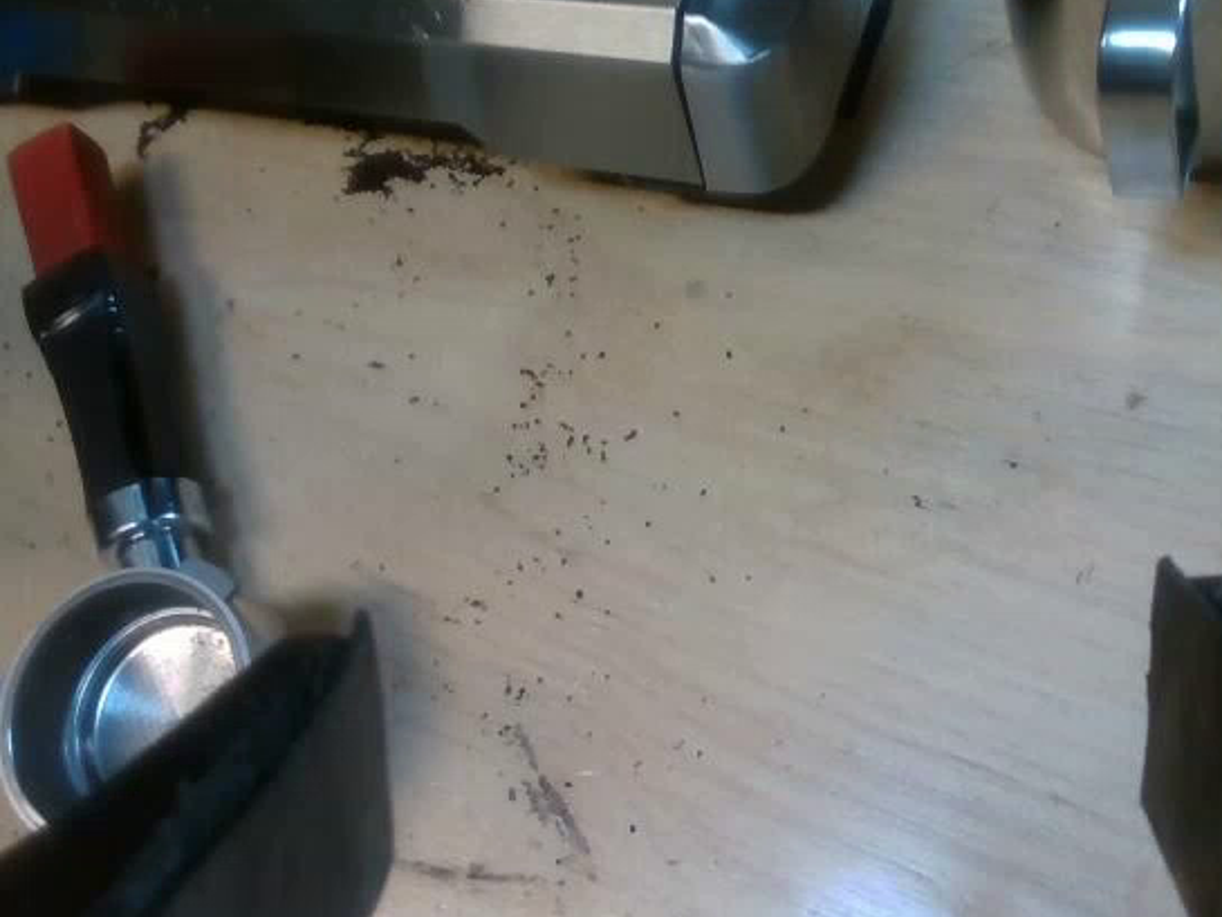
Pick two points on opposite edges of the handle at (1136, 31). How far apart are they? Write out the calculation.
True size ≈ 1.4 cm
Edges: (1102, 31), (1189, 32)
Size in pixels = √((1189 - 1102)² + (32 - 31)²) = 87 px
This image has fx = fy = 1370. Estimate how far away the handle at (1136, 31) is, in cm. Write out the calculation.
Distance from the camera = focal length · true size / size in pixels = 1370 · 1.4 / 87 = 22.0 cm
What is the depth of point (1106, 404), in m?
0.284
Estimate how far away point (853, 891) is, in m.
0.263
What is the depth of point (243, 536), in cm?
34.0
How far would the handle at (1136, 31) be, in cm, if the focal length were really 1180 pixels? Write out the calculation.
Distance from the camera = focal length · true size / size in pixels = 1180 · 1.4 / 87 = 19.0 cm
